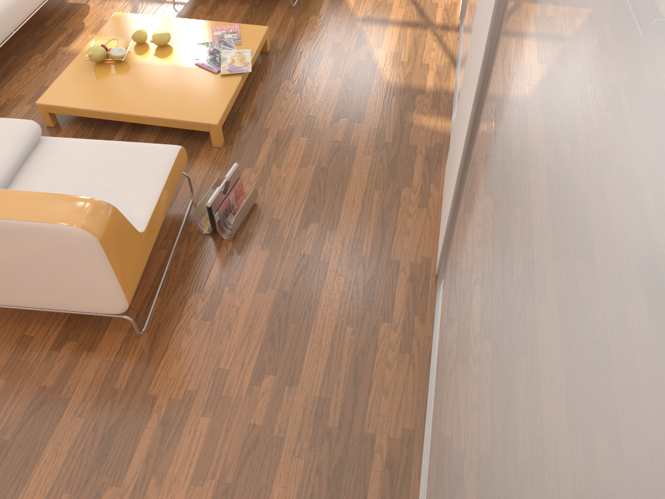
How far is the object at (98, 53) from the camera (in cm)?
324.4
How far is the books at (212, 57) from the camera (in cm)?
329.4
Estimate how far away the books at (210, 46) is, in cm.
336.6
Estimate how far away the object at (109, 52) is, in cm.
330.1
